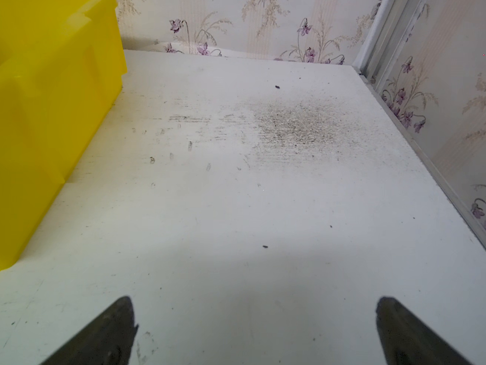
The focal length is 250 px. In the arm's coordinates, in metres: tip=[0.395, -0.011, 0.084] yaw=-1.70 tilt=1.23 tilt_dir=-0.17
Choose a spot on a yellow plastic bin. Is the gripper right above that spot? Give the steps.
Yellow plastic bin: at (19, 37)
Where the gripper would land: (236, 352)
Error right in the image ≈ -0.243 m
Error up in the image ≈ 0.252 m
Image right, in the arm's axes = (cos(yaw), sin(yaw)) = (cos(-1.70), sin(-1.70)) = (-0.129, -0.992)
Image up, in the arm's axes = (-sin(yaw), cos(yaw)) = (0.992, -0.129)
Move = error right × image right + error up × image up = -0.243 × (-0.129, -0.992) + 0.252 × (0.992, -0.129) = (0.281, 0.209) m
Goal = tip + move = (0.395, -0.011) + (0.281, 0.209) = (0.676, 0.198) m
Distance to move = √(0.281² + 0.209²) = 0.350 m
Lined up (within 0.02 m)? 0.350 ≥ 0.02, so no
